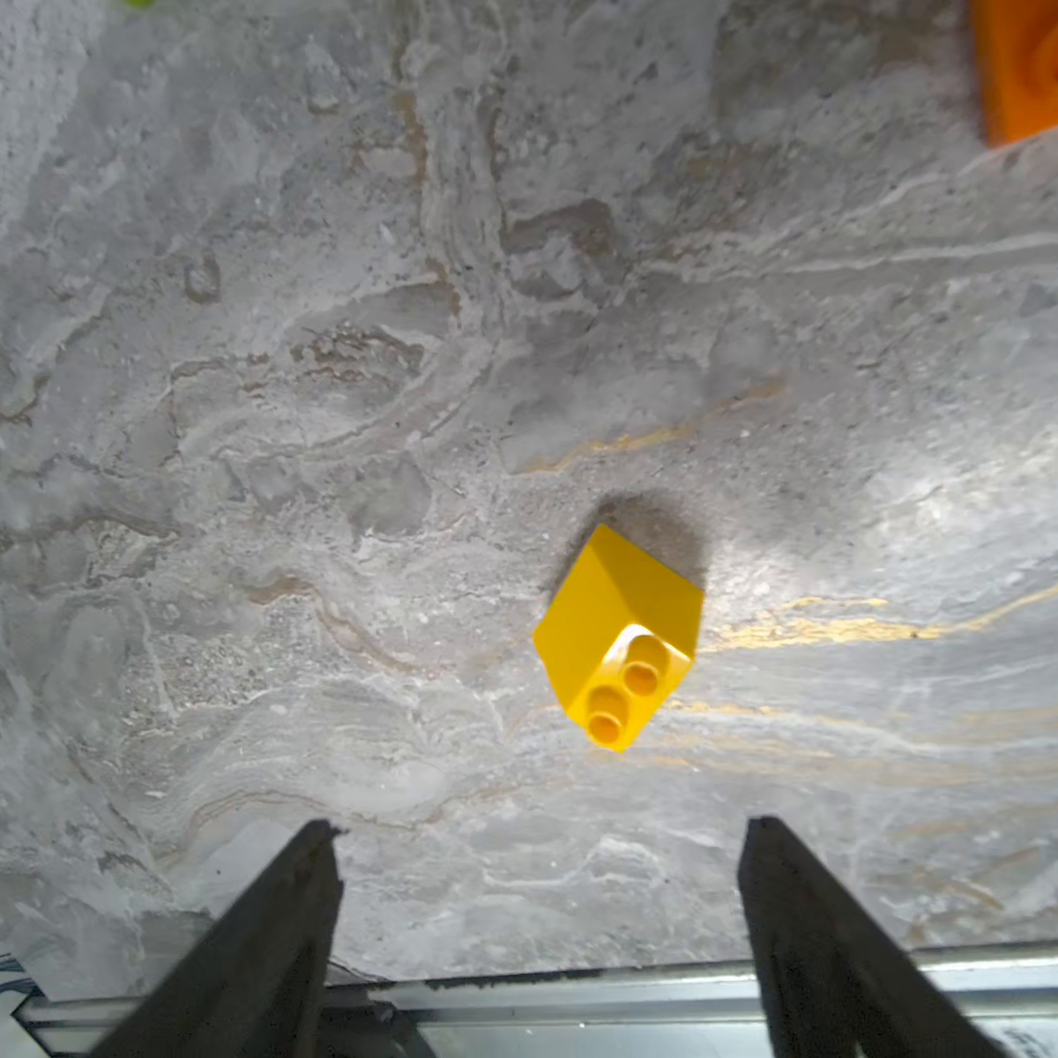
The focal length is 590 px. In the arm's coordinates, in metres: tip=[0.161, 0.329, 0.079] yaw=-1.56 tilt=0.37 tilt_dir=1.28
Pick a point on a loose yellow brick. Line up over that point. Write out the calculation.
Loose yellow brick: at (620, 637)
Going straight down, the gripper lands at: (615, 698)
Offset right in the picture: about 0.001 m
Offset up in the picture: about 0.015 m
Picture right, in the arm's axes = (cos(yaw), sin(yaw)) = (cos(-1.56), sin(-1.56)) = (0.011, -1.000)
Picture up, in the arm's axes = (-sin(yaw), cos(yaw)) = (1.000, 0.011)
Move = offset right * picture right + offset up * picture up = 0.001 * (0.011, -1.000) + 0.015 * (1.000, 0.011) = (0.015, -0.001) m
Target = tip + move = (0.161, 0.329) + (0.015, -0.001) = (0.176, 0.328) m
Distance to move = sqrt(0.015^2 + (-0.001)^2) = 0.015 m
Already lined up (within 0.02 m)? 0.015 < 0.02, so yes
